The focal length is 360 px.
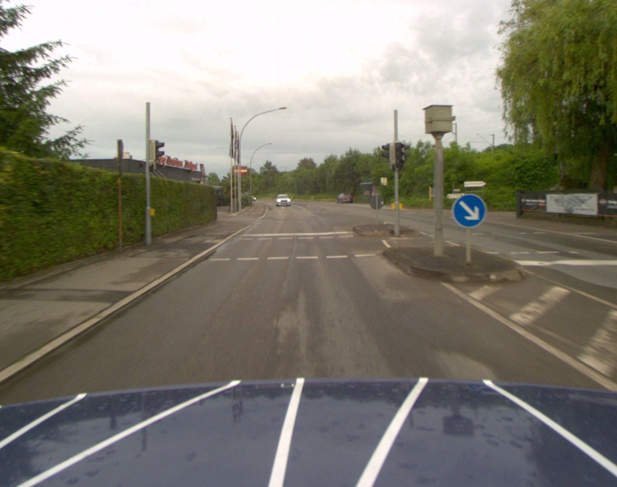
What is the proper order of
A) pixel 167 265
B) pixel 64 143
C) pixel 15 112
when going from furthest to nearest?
pixel 64 143, pixel 15 112, pixel 167 265

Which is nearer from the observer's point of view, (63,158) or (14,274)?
(14,274)

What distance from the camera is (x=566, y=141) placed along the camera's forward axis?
19105 mm

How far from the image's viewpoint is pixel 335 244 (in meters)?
11.9

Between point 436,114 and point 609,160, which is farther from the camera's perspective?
point 609,160

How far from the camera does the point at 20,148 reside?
874cm

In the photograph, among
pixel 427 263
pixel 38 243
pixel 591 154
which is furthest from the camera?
pixel 591 154

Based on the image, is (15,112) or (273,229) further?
(273,229)

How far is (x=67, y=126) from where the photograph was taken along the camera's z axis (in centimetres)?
1009

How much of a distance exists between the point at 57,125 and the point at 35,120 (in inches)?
73.1

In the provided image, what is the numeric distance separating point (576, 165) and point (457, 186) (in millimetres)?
13783

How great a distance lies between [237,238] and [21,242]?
26.4 ft

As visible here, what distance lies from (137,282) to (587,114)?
23874 millimetres

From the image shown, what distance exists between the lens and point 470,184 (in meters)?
34.3

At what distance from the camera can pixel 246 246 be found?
11.6 m

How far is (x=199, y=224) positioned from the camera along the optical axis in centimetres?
1672

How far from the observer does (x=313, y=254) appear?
10115mm

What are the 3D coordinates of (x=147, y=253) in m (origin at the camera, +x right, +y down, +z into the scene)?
(-4.47, 0.23, 10.07)

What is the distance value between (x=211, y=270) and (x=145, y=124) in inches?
203

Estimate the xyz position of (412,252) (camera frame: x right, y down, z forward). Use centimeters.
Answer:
(283, 20, 1009)

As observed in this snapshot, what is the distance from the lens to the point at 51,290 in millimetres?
6301

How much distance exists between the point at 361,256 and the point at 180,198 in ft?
26.2

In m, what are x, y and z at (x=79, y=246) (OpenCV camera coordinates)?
(-4.88, 0.03, 7.69)
